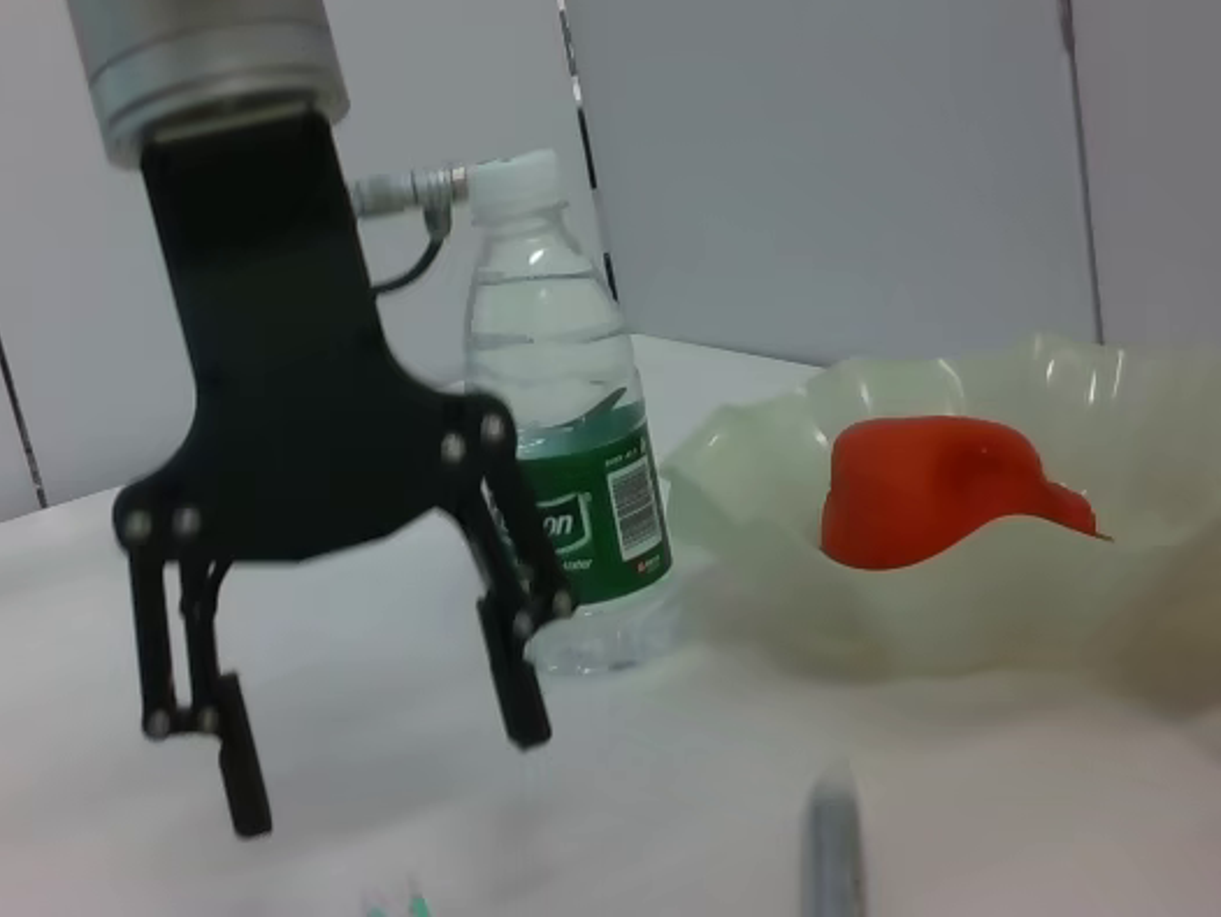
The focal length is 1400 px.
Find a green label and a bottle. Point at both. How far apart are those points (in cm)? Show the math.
Green label: pixel (600, 504), depth ≈ 46.2 cm
Bottle: pixel (548, 337), depth ≈ 45.8 cm
Offset in the image plane ≈ 5.8 cm
Depth offset = 46.2 - 45.8 = 0.4 cm
Straight-line distance = √(offset in the image plane² + depth offset²) = √(5.8² + 0.4²) = 5.8 cm
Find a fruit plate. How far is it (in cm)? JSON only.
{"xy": [1120, 423], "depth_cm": 53.6}
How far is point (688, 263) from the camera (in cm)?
91.2
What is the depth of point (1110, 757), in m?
0.380
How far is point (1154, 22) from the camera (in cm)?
57.1
